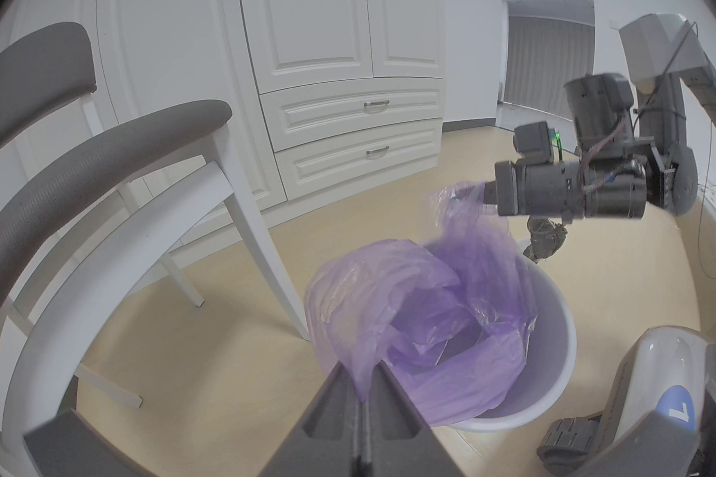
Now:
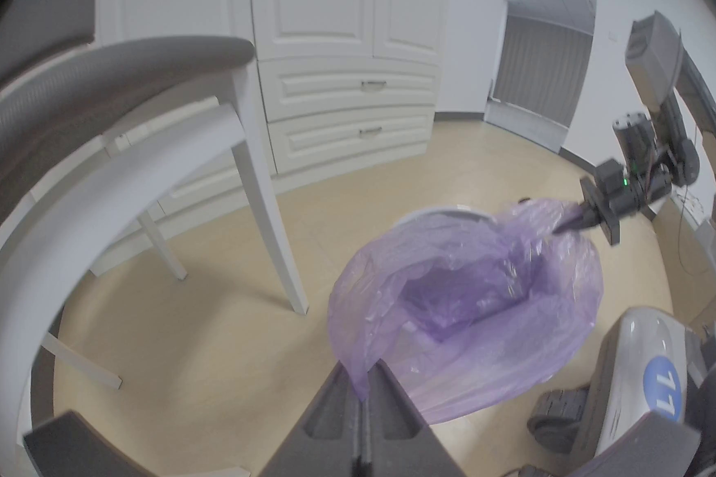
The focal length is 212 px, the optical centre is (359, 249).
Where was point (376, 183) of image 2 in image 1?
[386, 203]
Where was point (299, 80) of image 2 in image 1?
[301, 109]
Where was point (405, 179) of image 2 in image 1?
[415, 196]
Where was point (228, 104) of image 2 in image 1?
[213, 163]
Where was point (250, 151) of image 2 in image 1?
[238, 201]
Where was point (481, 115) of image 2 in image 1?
[493, 121]
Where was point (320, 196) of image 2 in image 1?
[331, 219]
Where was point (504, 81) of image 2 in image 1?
[513, 83]
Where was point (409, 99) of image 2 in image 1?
[414, 115]
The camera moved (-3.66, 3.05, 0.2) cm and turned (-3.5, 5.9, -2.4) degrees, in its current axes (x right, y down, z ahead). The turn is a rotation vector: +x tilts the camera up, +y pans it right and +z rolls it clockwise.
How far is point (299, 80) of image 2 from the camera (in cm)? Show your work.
Match in image 1: (301, 109)
Lens distortion: too large to triangulate
Depth by eye ≈ 51.9 cm
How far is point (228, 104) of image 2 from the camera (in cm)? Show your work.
Match in image 1: (213, 163)
Lens distortion: too large to triangulate
Depth by eye ≈ 14.9 cm
